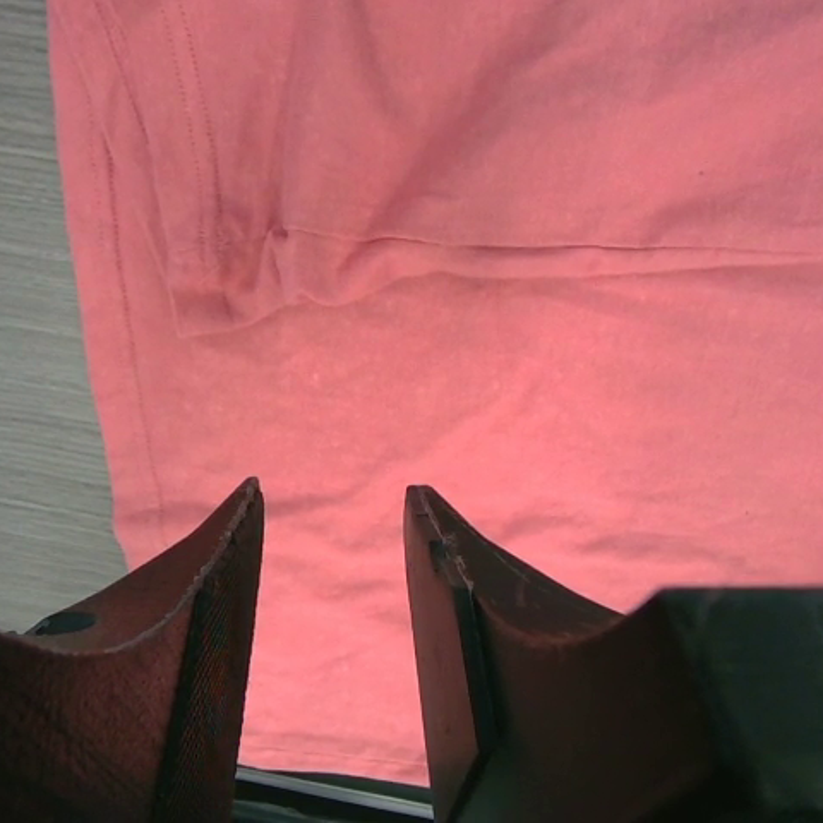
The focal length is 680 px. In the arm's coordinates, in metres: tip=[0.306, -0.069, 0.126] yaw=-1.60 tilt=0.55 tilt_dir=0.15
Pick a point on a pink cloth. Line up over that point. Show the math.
Pink cloth: at (597, 235)
Where the gripper would land: (372, 366)
Offset right in the image ≈ 0.076 m
Offset up in the image ≈ 0.050 m
Image right, in the arm's axes = (cos(yaw), sin(yaw)) = (cos(-1.60), sin(-1.60)) = (-0.029, -1.000)
Image up, in the arm's axes = (-sin(yaw), cos(yaw)) = (1.000, -0.029)
Move = offset right * image right + offset up * image up = 0.076 * (-0.029, -1.000) + 0.050 * (1.000, -0.029) = (0.048, -0.077) m
Target = tip + move = (0.306, -0.069) + (0.048, -0.077) = (0.354, -0.146) m
Length of the move = sqrt(0.048^2 + (-0.077)^2) = 0.091 m
Lined up before moving (within 0.02 m)? 0.091 >= 0.02, so no
